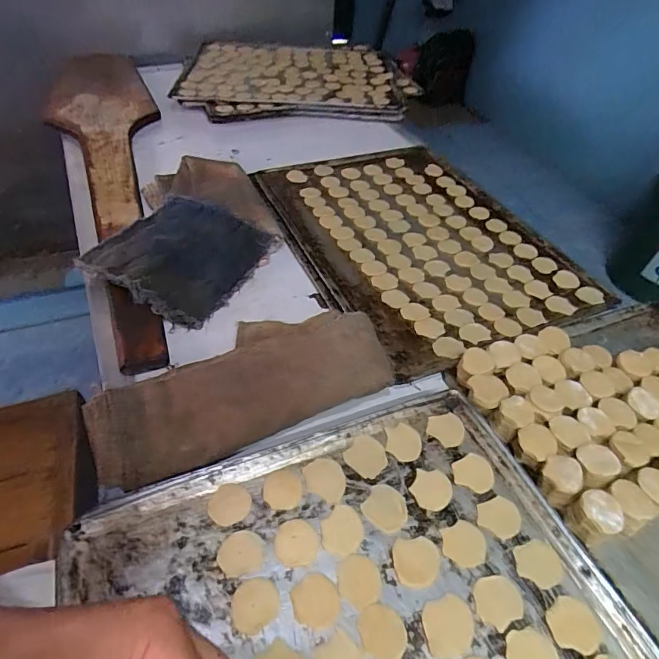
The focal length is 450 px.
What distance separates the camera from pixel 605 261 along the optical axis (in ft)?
7.021

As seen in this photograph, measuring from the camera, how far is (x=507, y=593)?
30.2 centimetres

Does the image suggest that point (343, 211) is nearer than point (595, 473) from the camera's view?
No

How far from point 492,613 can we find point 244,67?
1.036 m

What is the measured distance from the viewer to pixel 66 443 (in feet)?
3.299

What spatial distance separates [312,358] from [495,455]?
0.184 meters

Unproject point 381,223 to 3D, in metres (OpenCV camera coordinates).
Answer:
(0.076, -0.155, 0.655)

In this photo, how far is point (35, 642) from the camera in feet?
0.643

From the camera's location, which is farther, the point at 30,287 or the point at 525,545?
the point at 30,287

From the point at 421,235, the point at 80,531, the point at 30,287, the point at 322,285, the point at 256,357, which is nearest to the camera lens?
the point at 80,531

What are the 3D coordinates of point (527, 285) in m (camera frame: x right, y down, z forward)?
(0.254, -0.056, 0.575)

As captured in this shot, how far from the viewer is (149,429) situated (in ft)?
1.260

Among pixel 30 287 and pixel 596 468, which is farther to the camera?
pixel 30 287

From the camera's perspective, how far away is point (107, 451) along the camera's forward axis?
36.8 centimetres

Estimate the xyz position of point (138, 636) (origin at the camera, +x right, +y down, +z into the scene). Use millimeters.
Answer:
(-89, 143, 209)

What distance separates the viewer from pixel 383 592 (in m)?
0.301

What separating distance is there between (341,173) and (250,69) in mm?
392

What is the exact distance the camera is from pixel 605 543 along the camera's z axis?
36.4 cm

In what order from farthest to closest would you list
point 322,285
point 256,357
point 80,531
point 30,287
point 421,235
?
point 30,287
point 421,235
point 322,285
point 256,357
point 80,531

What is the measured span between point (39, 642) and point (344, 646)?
17.0 centimetres

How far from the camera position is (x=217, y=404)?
406 millimetres

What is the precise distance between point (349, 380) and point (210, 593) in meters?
0.207

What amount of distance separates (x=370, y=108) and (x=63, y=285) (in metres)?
1.004
